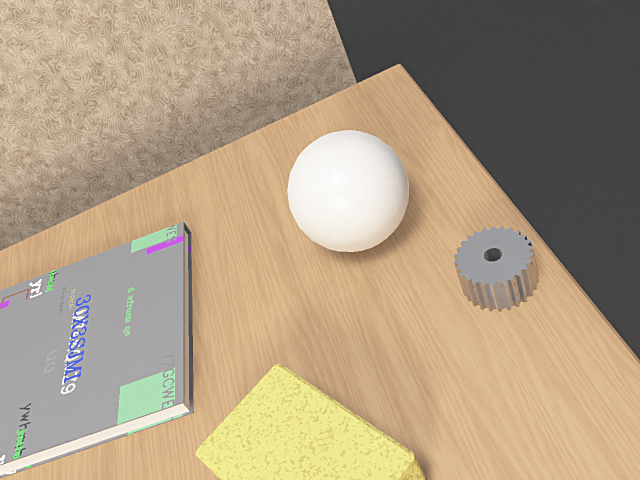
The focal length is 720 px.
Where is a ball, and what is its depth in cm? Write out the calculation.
Pixel: (348, 191)
Endpoints: (348, 130), (348, 251)
Size in pixels = 251 - 130 = 121 px
Physical size: about 6.4 cm
Distance from the camera = focal length * physical size / size in pixels = 720 * 6.4 / 121 = 38.1 cm
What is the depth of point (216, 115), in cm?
91.4
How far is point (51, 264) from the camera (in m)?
0.503
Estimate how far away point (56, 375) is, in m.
0.406
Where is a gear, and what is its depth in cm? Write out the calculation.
Pixel: (497, 268)
Endpoints: (488, 230), (504, 307)
Size in pixels = sqrt((504 - 488)^2 + (307 - 230)^2) = 79 px
Physical size: about 3.9 cm
Distance from the camera = focal length * physical size / size in pixels = 720 * 3.9 / 79 = 35.5 cm
